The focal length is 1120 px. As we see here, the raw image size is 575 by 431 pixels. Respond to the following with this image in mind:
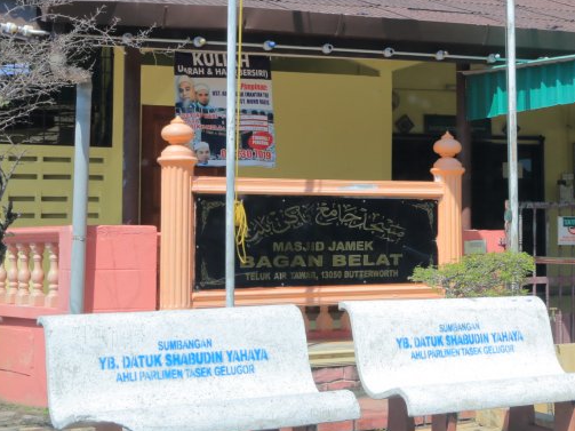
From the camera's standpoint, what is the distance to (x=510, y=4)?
8.65 m

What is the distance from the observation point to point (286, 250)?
30.0 feet

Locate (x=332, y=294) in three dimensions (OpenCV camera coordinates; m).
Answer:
(0.37, 0.65, 9.31)

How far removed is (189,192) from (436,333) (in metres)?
2.56

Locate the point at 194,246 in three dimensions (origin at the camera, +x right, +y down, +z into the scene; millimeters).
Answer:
(-688, 228, 8621)

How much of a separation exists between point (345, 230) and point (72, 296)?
7.70ft

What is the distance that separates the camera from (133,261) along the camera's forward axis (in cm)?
845

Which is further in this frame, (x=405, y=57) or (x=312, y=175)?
(x=312, y=175)

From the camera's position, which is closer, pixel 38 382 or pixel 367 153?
pixel 38 382

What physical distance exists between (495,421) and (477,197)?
5.92 m

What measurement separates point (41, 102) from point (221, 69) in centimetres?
171

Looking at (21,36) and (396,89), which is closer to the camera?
(21,36)

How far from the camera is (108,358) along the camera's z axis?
5906mm

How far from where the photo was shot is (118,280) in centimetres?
841

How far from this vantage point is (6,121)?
30.3ft

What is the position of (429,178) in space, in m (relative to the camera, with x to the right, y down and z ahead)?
(1.60, -0.41, 12.63)

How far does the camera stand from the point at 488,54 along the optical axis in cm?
997

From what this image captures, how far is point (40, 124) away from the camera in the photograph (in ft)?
36.9

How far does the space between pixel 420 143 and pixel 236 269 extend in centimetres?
450

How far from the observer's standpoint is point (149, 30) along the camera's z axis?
8843mm

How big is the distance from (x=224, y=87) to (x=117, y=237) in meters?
2.34
